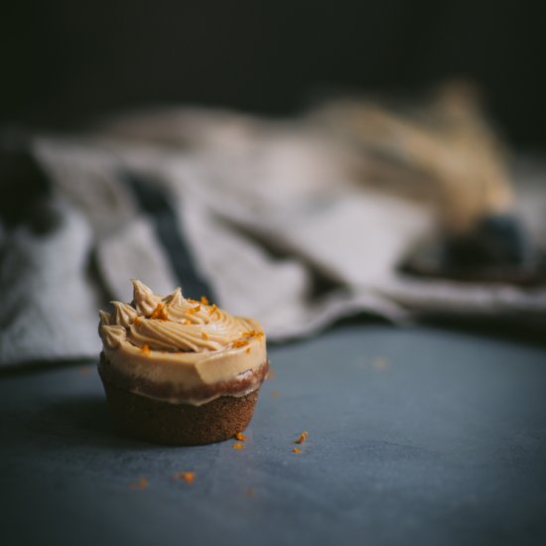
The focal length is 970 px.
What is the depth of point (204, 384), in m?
0.39
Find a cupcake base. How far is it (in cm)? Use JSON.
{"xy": [179, 417], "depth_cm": 39.5}
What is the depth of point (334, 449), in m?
0.40
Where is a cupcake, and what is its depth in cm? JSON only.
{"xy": [180, 367], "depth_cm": 38.8}
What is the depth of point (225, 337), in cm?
40.5
